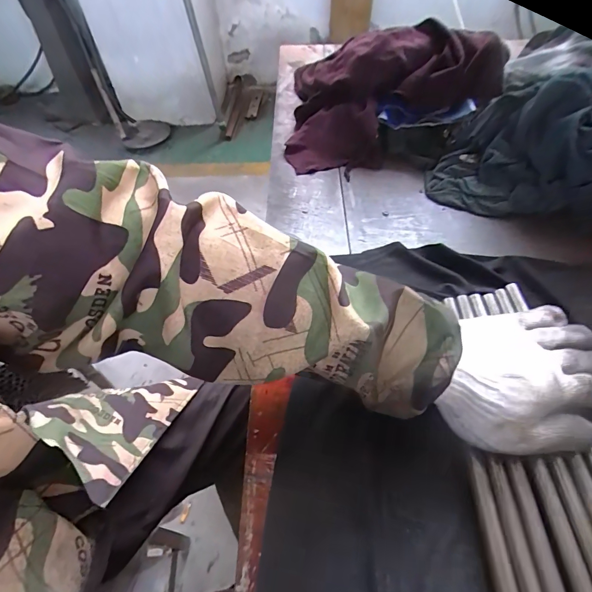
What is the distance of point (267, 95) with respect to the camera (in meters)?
1.948

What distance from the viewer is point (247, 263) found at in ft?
0.674

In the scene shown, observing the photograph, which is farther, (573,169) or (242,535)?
(573,169)

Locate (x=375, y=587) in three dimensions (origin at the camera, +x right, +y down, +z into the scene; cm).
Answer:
(5.2, 19.1, 23.1)

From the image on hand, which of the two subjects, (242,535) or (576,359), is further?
(576,359)

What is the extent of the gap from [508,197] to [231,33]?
1859 mm

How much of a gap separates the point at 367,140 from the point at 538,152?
21.9 cm

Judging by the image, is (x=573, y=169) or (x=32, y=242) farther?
(x=573, y=169)

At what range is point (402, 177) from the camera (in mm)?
517

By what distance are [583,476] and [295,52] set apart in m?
0.946

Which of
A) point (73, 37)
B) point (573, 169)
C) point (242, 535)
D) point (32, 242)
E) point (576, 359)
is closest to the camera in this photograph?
point (32, 242)

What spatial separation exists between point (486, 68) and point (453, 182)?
17.6 cm

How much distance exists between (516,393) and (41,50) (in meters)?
2.311

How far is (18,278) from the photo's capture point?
15.5cm

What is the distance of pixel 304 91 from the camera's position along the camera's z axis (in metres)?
0.628

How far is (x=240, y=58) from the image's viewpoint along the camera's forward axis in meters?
1.779

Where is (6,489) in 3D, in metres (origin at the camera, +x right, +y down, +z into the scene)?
(-0.156, 0.104, 0.190)

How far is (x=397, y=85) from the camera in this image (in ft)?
1.693

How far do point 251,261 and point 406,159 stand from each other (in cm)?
42.5

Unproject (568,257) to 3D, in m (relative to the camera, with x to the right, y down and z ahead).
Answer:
(0.319, -0.045, 0.412)

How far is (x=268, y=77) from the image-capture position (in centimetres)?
181.8

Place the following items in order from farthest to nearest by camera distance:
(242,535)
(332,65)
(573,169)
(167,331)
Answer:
(332,65), (573,169), (242,535), (167,331)

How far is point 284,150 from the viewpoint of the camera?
1.847 feet
